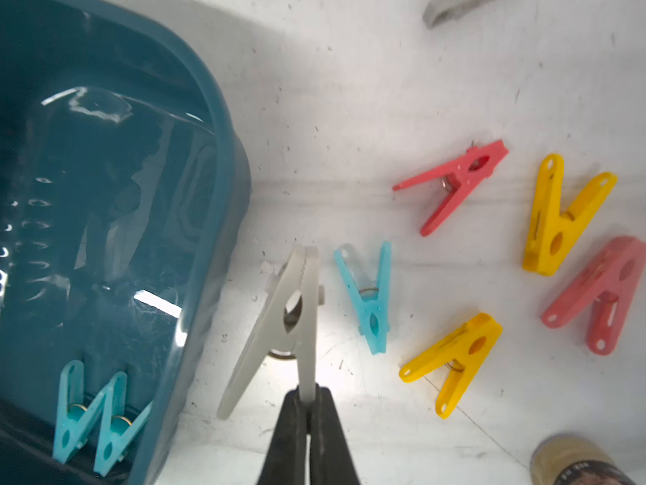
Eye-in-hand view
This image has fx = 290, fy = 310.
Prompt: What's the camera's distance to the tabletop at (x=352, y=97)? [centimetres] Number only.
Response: 16.0

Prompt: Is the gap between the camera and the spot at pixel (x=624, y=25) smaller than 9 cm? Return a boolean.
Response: False

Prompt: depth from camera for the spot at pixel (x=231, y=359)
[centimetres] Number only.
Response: 16.9

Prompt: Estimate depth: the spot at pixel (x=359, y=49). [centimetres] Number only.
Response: 15.9

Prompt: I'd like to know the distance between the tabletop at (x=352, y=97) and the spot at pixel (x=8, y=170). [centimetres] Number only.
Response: 20.5

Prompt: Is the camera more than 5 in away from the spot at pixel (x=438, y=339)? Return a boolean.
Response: True

